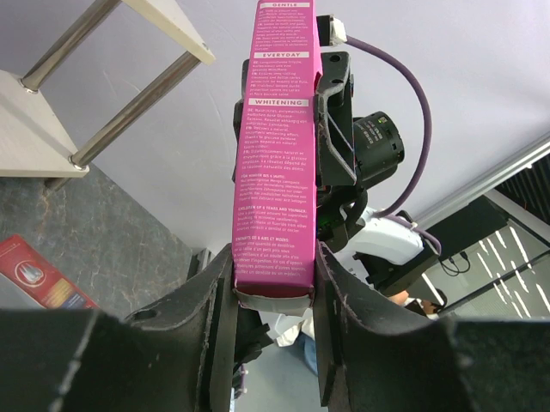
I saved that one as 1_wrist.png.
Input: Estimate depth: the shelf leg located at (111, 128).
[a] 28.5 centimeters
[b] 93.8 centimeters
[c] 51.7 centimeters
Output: c
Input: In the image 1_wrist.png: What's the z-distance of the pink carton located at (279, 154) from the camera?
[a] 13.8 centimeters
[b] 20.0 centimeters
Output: a
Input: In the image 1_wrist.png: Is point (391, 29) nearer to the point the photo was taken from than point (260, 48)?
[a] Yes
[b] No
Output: b
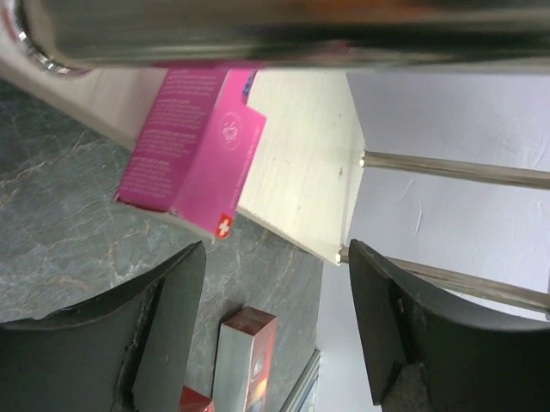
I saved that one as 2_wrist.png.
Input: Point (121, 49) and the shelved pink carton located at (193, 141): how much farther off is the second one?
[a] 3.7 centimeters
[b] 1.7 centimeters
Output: a
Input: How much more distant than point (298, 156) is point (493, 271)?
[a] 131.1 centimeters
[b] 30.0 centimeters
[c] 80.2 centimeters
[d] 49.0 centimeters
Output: b
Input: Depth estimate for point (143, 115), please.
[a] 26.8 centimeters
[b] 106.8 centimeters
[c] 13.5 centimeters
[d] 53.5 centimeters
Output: c
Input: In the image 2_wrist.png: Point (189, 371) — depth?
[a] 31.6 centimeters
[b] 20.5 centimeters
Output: a
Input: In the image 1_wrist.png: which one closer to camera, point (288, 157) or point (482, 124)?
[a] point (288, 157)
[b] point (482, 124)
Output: a
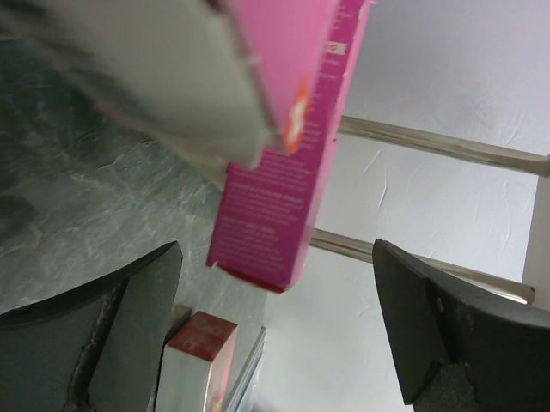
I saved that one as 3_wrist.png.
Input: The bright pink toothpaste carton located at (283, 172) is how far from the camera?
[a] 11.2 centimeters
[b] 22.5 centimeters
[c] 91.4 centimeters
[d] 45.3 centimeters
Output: a
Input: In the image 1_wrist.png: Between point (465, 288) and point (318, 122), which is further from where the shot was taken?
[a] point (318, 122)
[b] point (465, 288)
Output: b
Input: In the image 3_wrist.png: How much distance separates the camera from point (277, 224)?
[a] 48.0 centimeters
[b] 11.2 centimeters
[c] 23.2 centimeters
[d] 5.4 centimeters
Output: b
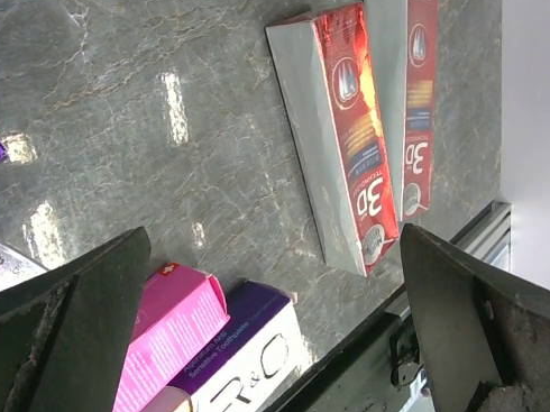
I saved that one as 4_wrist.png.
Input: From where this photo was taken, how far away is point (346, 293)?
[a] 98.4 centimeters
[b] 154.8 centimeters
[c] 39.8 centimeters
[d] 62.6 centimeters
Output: c
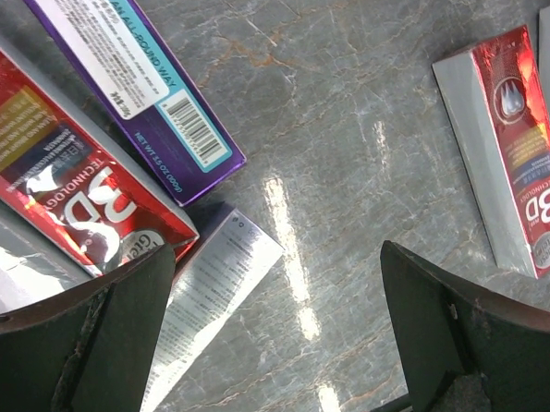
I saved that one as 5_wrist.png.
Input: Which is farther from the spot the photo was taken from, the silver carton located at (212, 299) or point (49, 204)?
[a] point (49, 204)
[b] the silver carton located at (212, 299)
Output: b
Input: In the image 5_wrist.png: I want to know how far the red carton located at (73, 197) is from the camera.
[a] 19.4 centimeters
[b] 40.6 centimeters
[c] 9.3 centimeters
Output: a
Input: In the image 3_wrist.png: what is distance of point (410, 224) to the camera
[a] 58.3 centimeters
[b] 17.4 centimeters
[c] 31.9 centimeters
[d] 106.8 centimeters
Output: a
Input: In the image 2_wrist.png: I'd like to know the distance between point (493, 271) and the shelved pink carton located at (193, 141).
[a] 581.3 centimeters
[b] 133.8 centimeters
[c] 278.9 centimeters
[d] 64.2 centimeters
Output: d
